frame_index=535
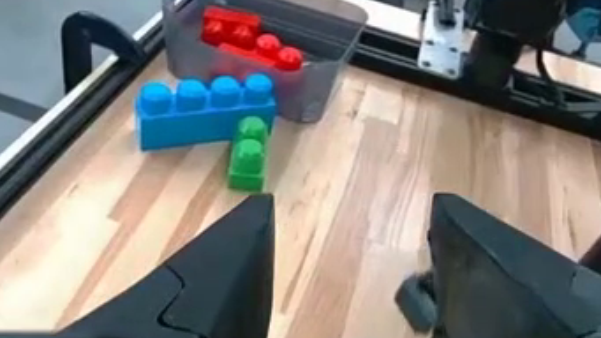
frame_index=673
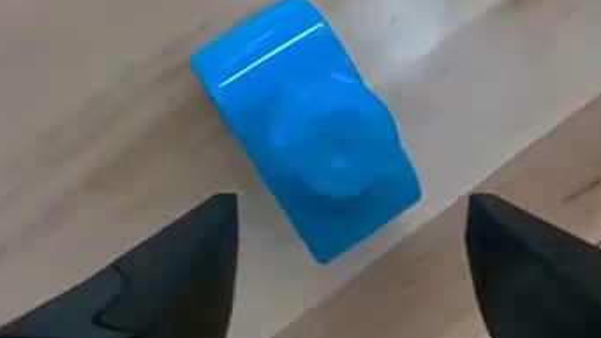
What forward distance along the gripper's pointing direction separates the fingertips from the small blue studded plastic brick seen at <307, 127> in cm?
2.0 cm from the fingertips.
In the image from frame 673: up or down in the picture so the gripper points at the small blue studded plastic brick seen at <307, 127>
Up, in the camera frame.
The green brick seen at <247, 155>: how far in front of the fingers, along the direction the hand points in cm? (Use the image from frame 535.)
About 35.2 cm.
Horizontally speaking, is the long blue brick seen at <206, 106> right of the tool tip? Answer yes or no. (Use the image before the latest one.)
No.
